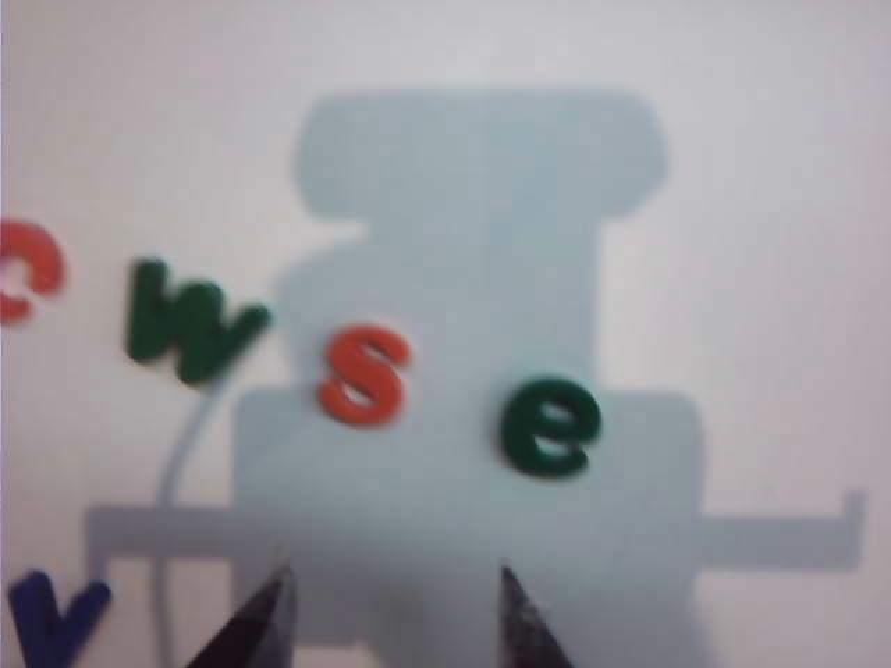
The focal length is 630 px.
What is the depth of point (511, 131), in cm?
14.7
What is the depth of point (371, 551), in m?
0.154
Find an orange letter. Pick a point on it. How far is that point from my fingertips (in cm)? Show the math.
Where the fingertips would meet: pixel (394, 578), depth ≈ 9.6 cm
Orange letter: pixel (357, 368), depth ≈ 14.6 cm
Forward = object depth - fingertip depth = 14.6 - 9.6 = 5.0 cm
Right of the fingertips ≈ -1.3 cm
Down from the fingertips ≈ -2.9 cm
Distance = sqrt(forward^2 + right^2 + down^2) = sqrt(5.0^2 + (-1.3)^2 + (-2.9)^2) = 5.9 cm
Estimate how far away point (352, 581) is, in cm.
15.4
